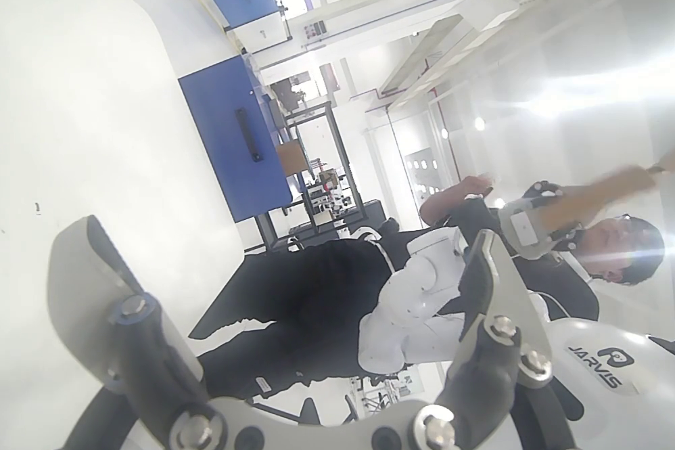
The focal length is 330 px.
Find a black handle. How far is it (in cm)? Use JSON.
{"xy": [240, 114], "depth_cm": 81.2}
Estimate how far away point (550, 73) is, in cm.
482.1
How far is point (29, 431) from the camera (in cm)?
20.5
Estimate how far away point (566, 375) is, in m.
0.368
